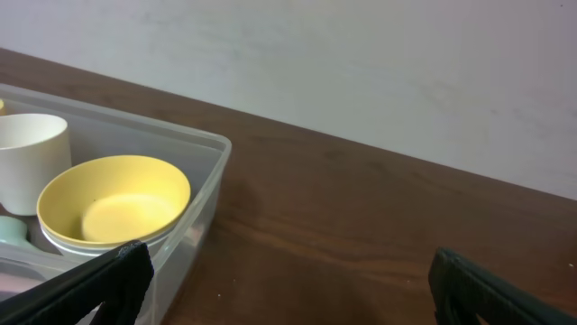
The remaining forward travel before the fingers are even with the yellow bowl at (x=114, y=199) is 171 millimetres.
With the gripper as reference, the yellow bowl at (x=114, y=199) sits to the left.
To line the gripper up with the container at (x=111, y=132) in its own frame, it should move 191 millimetres to the left and 31 millimetres down.
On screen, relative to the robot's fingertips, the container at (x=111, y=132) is higher.
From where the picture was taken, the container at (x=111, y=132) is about 315 millimetres away.
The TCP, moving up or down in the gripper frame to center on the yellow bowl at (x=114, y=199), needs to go 82 millimetres down.
